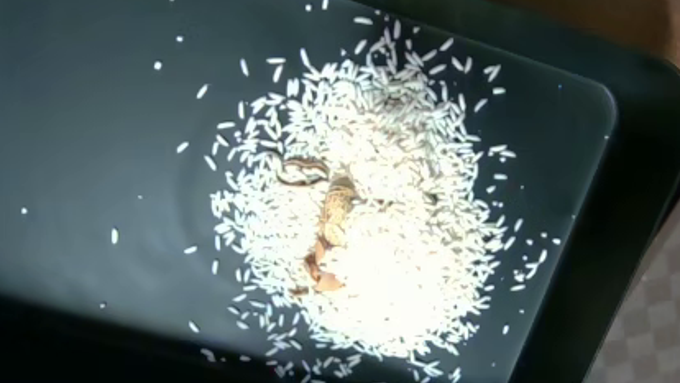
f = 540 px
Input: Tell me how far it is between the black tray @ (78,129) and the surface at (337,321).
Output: roughly 131 mm
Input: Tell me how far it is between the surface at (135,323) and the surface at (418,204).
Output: roughly 135 mm
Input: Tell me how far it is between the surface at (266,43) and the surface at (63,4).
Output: roughly 76 mm
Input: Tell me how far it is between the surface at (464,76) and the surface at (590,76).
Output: roughly 50 mm
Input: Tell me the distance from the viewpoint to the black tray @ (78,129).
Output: roughly 222 mm
